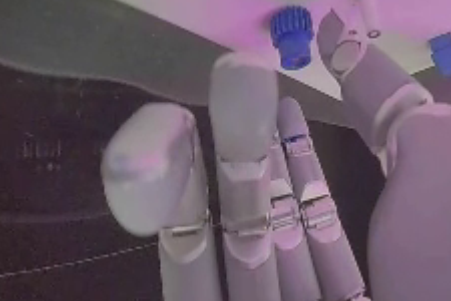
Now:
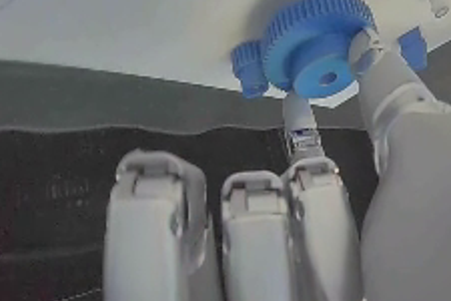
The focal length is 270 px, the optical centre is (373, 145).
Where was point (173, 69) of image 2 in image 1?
[200, 20]
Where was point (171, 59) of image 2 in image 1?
[202, 7]
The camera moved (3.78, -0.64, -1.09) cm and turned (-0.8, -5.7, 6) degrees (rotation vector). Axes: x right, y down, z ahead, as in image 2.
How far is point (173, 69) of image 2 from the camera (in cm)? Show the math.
In image 1: (200, 20)
Lens distortion: too large to triangulate
Depth by eye ~ 12.7 cm
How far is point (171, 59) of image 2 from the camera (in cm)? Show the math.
In image 1: (202, 7)
Lens distortion: too large to triangulate
Depth by eye ~ 12.0 cm
